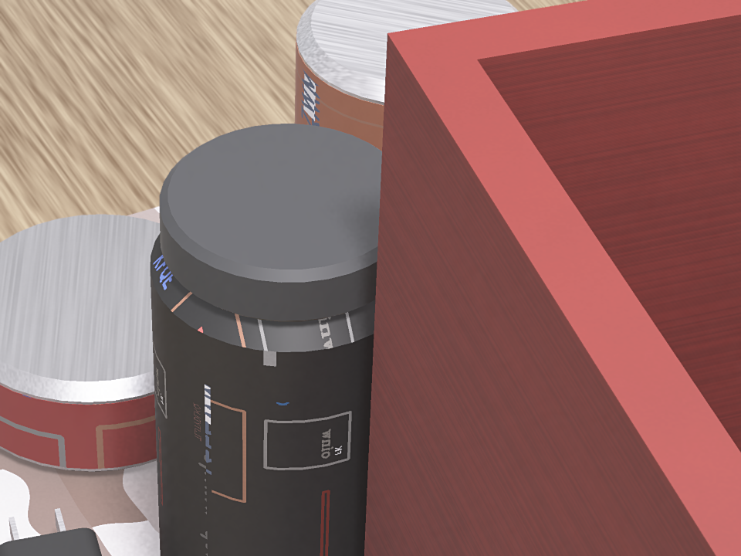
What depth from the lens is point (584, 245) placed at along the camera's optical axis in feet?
1.347

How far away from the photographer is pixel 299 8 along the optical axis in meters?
2.016

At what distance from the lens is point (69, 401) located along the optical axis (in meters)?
0.654

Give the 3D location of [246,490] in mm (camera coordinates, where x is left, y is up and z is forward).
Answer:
(29, -50, 548)

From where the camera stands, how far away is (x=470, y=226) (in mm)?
434

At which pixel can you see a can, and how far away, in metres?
(78, 344), 0.666 metres

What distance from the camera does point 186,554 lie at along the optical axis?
575mm

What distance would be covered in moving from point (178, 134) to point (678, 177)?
1394 mm

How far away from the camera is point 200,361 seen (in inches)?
20.83

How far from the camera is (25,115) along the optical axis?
1880 mm

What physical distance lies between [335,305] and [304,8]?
1520 millimetres

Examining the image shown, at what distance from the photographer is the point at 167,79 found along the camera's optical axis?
6.319ft

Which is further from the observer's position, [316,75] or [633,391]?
[316,75]

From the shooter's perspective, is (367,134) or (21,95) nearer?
(367,134)

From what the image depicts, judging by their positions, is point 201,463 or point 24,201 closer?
point 201,463

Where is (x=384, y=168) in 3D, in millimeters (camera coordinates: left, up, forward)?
(-3, 23, 480)

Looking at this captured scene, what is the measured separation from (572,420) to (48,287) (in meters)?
0.313

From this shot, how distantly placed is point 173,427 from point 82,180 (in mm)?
1280
